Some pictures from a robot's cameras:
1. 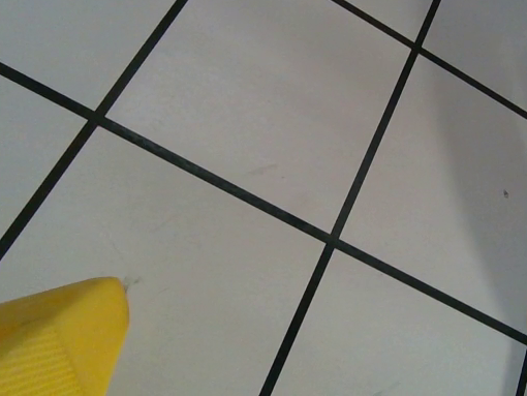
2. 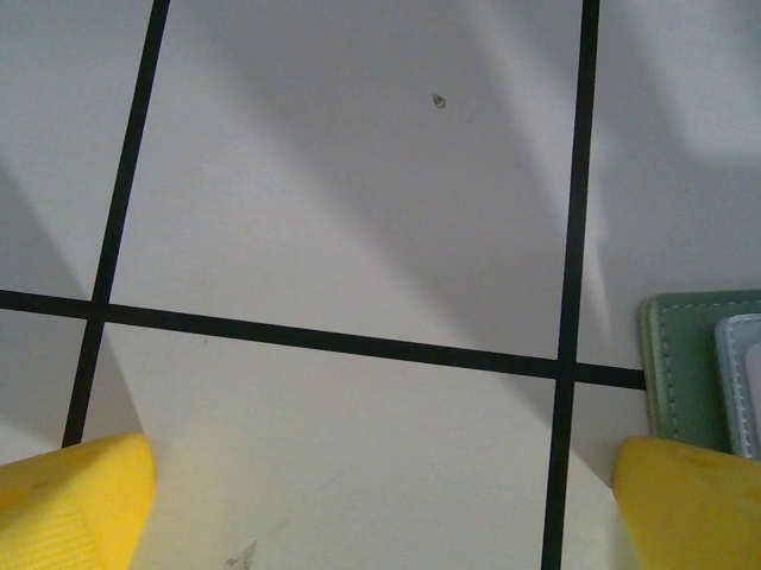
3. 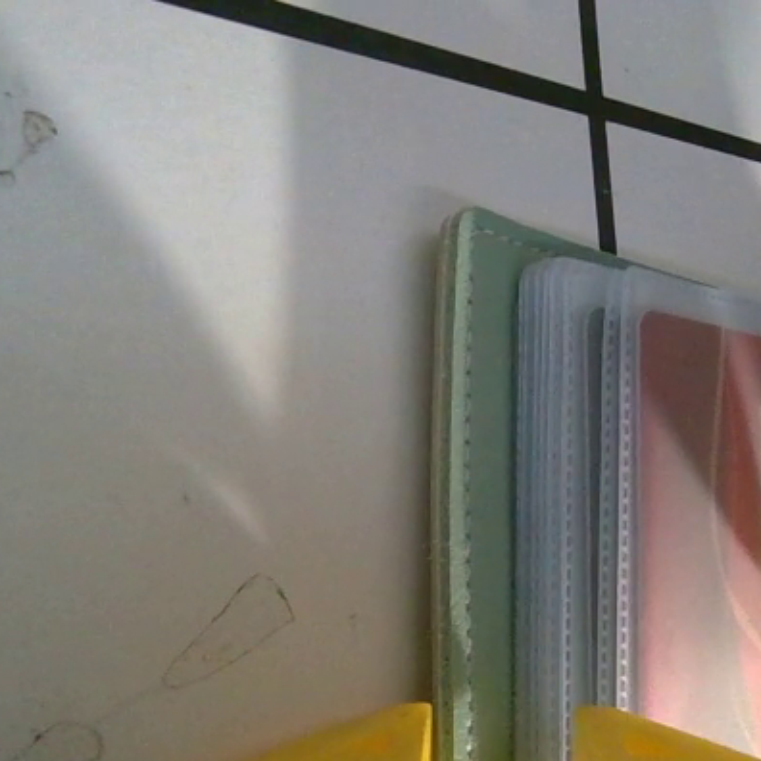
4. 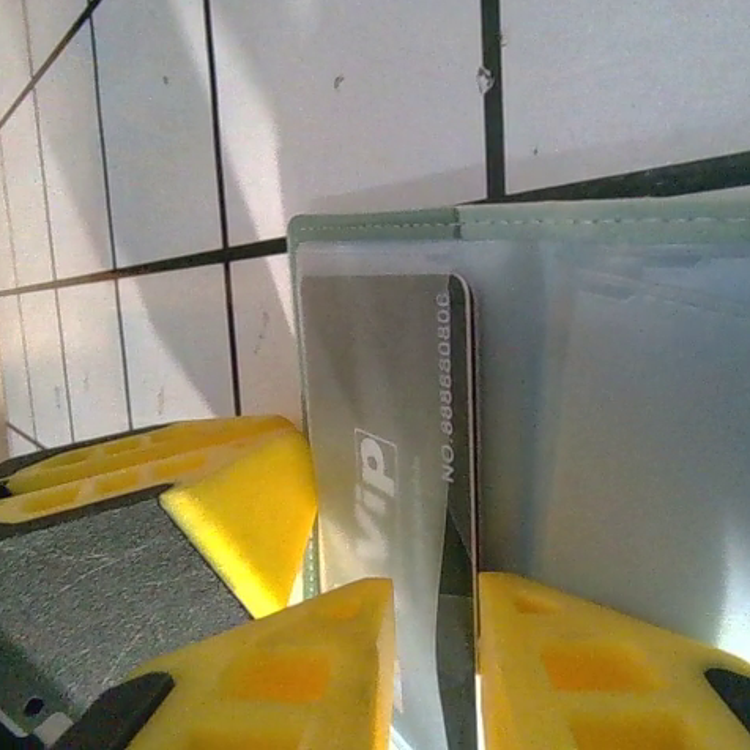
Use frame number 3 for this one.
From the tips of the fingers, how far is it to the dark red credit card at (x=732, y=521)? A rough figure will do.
2 inches
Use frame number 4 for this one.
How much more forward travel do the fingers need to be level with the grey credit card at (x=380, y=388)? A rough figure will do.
1 inch
